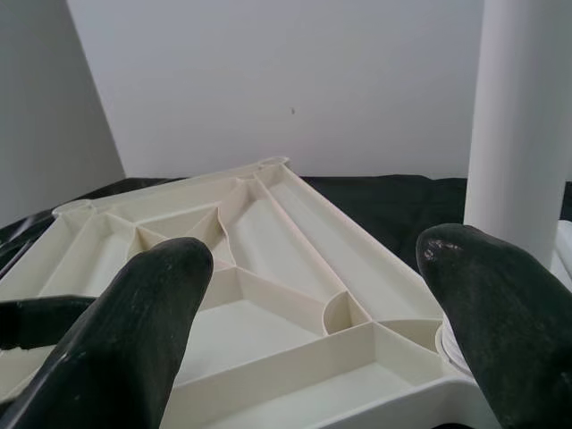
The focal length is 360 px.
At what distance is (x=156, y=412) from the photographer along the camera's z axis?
6.4cm

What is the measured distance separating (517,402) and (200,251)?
7.4 centimetres

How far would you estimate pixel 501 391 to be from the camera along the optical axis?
6.7 cm

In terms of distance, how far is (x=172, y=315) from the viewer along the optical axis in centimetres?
7.3

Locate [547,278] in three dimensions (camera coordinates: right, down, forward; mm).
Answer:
(48, 12, 66)

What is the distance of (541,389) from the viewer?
59 millimetres

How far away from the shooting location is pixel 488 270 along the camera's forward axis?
0.236ft

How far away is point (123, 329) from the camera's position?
6.0 cm

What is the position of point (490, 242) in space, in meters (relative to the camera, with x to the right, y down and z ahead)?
(0.044, 0.007, 0.078)

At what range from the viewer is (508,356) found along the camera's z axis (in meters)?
0.065

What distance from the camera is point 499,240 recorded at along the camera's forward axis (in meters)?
0.079

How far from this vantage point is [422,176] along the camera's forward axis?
0.563 m

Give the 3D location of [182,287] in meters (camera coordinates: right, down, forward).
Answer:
(-0.023, 0.017, 0.079)

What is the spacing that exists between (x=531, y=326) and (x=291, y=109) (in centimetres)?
63.3
